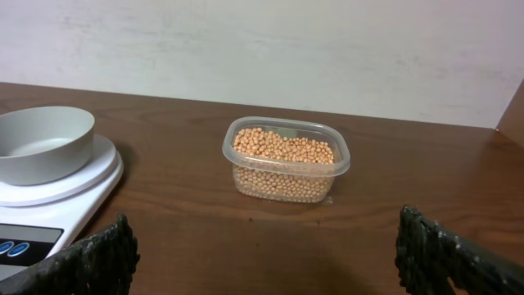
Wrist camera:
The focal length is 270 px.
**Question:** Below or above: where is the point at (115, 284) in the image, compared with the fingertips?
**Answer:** Below

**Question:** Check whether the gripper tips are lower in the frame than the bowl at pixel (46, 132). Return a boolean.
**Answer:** True

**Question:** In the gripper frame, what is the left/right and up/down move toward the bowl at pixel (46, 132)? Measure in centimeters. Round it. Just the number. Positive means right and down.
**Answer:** [-28, 5]

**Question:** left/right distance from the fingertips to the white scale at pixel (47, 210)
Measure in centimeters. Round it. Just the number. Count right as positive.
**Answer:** -22

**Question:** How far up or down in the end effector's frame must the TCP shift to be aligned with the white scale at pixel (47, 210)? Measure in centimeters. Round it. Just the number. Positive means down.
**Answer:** 11

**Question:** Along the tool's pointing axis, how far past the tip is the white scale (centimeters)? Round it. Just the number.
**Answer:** 15

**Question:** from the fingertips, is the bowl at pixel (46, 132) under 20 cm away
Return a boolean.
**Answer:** False

